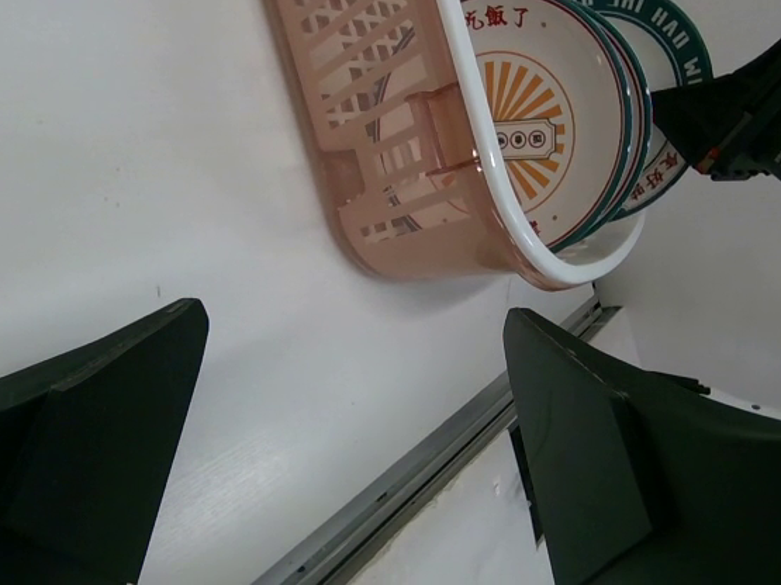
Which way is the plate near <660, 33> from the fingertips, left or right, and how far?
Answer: Right by 22.7 cm
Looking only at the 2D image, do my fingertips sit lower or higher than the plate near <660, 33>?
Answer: Lower
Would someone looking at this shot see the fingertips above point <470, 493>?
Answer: Yes
